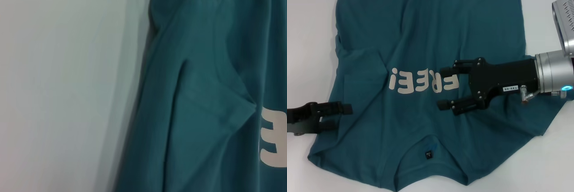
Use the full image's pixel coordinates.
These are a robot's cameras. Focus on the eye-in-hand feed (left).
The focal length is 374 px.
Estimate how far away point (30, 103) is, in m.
0.16
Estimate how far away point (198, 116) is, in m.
0.24
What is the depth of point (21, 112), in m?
0.15
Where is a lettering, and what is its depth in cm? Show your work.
Pixel: (275, 140)
Endpoints: (276, 166), (277, 110)
Apparent size = √((277 - 276)² + (166 - 110)²) = 56 px
True size ≈ 5.4 cm
Distance = focal length · true size / apparent size = 374 · 5.4 / 56 = 36.1 cm
